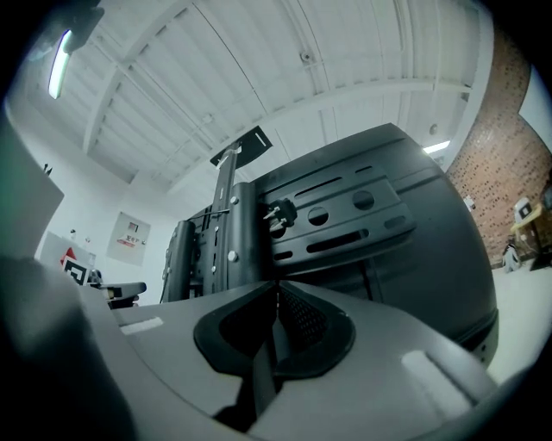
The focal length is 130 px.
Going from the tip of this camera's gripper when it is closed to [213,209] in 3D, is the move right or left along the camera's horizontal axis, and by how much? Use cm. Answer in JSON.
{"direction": "left", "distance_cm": 15.8}

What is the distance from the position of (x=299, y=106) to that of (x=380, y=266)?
1518 mm

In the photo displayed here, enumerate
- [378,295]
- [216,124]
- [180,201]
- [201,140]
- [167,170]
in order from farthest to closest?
[180,201] → [167,170] → [201,140] → [216,124] → [378,295]

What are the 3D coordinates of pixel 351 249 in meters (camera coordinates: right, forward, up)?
(0.089, 0.142, -0.037)

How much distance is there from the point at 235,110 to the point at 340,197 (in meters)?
1.56

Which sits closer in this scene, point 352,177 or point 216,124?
point 352,177

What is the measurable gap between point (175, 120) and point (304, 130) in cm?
153.1

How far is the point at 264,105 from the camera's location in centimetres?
111.6

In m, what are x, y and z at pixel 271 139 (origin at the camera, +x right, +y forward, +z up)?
(-0.077, 1.483, 1.002)

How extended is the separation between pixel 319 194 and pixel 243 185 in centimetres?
13.0

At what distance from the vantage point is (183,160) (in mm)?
1493

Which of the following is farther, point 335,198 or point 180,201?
point 180,201

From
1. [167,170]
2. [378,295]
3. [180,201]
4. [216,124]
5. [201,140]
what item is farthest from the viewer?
[180,201]

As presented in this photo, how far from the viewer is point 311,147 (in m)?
1.65

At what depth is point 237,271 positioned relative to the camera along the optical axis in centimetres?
15.0

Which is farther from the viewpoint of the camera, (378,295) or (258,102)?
(258,102)

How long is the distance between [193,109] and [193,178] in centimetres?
90.3

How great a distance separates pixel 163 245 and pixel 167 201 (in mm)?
739

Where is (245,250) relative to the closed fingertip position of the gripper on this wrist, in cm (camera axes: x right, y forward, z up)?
(-3.4, 5.6, 1.2)

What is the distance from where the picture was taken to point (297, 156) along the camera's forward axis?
1753 mm

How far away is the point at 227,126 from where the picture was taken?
1.25 meters

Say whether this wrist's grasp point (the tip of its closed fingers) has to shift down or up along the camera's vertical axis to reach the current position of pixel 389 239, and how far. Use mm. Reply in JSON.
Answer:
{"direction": "up", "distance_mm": 28}

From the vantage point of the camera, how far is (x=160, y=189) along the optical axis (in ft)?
5.43

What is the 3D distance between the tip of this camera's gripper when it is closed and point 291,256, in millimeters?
81

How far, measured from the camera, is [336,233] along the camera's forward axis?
0.16m

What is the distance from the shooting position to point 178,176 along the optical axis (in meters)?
1.68

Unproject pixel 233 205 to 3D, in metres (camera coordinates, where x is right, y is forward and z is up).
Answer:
(-0.072, 0.204, 0.021)
